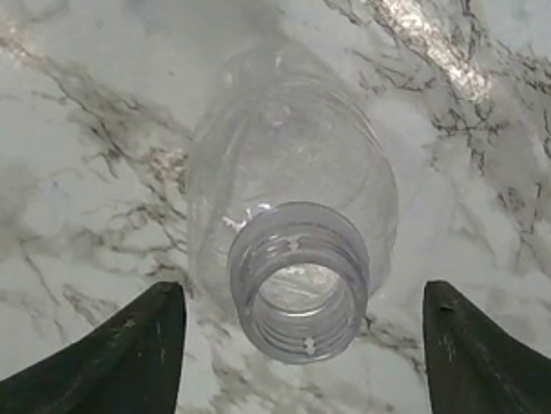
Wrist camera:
Prompt: So how far away from us is the spot at (x=432, y=213) in this picture?
Response: About 36.0 cm

Prompt: Less than 70 cm between the lens and the spot at (x=531, y=235)? Reply YES or NO.
Response: YES

Prompt: How far is the spot at (x=544, y=309) to the spot at (x=531, y=235)?
Response: About 4.6 cm

Prompt: Quick one: depth of the spot at (x=544, y=309)?
Response: About 37.9 cm

Prompt: I need the actual distance from the spot at (x=191, y=195) to the spot at (x=211, y=358), not the on-screen one.
Response: About 9.4 cm

Prompt: Work out how far the spot at (x=211, y=358) is from the camera's viewpoint.
Response: About 38.9 cm

